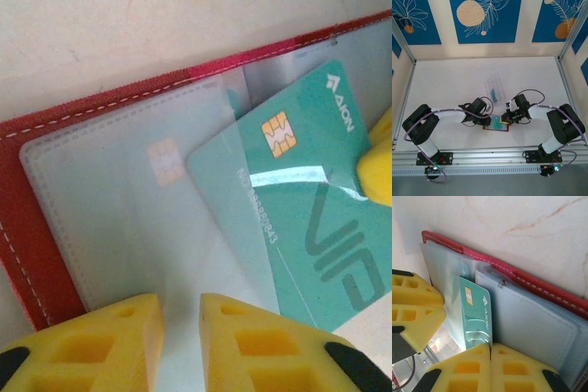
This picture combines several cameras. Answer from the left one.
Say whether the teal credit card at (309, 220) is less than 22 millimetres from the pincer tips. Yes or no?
No.
